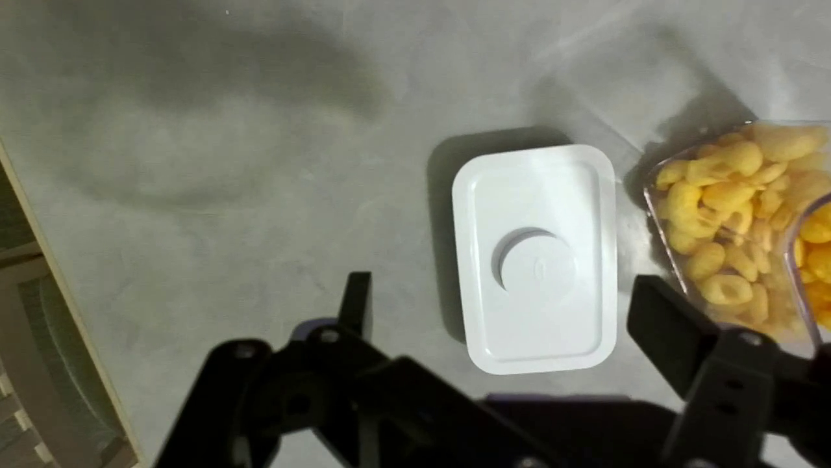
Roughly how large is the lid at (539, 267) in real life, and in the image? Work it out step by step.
Real span ≈ 15.8 cm
Endpoints: (530, 150), (548, 370)
Span in the image = sqrt((548 - 530)^2 + (370 - 150)^2) = 221 px
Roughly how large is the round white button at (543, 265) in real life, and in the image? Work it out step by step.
Real span ≈ 5.0 cm
Endpoints: (500, 265), (575, 265)
Span in the image = 575 - 500 = 75 px
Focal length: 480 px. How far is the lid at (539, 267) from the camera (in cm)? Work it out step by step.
Depth = focal length * real span / span in the image = 480 * 15.8 / 221 = 34.3 cm
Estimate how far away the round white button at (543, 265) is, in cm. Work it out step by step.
Depth = focal length * real span / span in the image = 480 * 5.0 / 75 = 32.0 cm
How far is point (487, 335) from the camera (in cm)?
33.9
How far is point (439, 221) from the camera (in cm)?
35.4
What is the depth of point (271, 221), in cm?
36.1
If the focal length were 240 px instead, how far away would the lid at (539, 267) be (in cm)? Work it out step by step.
Depth = focal length * real span / span in the image = 240 * 15.8 / 221 = 17.2 cm
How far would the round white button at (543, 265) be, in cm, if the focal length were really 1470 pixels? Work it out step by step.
Depth = focal length * real span / span in the image = 1470 * 5.0 / 75 = 98.0 cm
